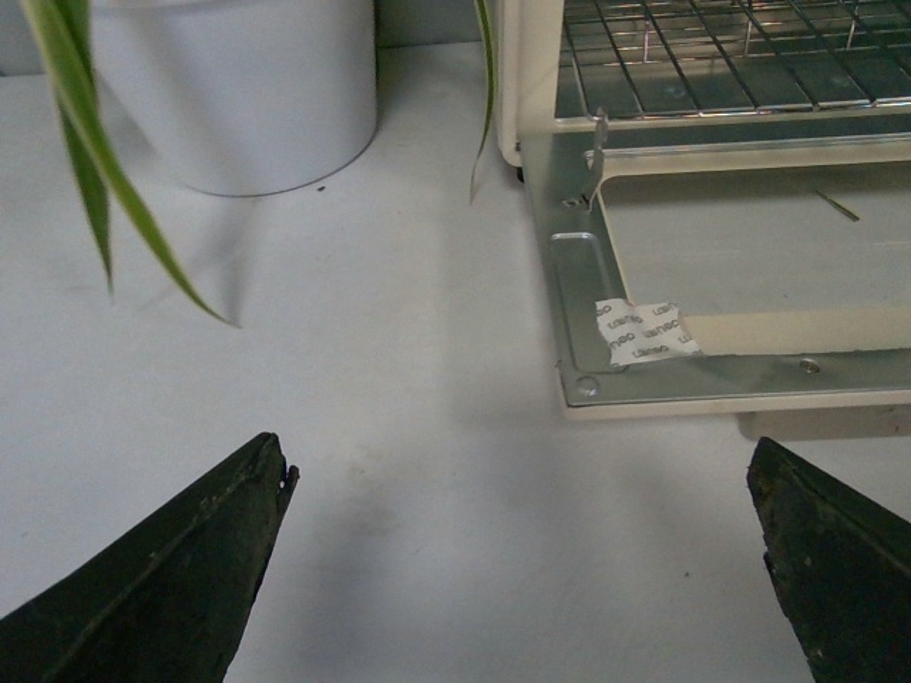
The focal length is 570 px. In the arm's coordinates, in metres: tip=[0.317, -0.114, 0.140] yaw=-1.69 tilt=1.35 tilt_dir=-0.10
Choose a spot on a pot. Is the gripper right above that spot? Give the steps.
Pot: pixel (241, 86)
Spot straight below the gripper: (503, 665)
Gap right in the image ~ -0.113 m
Gap up in the image ~ 0.228 m
Image right, in the arm's axes = (cos(yaw), sin(yaw)) = (cos(-1.69), sin(-1.69)) = (-0.119, -0.993)
Image up, in the arm's axes = (-sin(yaw), cos(yaw)) = (0.993, -0.119)
Move = gap right * image right + gap up * image up = -0.113 * (-0.119, -0.993) + 0.228 * (0.993, -0.119) = (0.240, 0.085) m
New position = tip + move = (0.317, -0.114) + (0.240, 0.085) = (0.557, -0.029) m
Length of the move = sqrt(0.240**2 + 0.085**2) = 0.255 m
Lined up (within 0.02 m)? 0.255 >= 0.02, so no
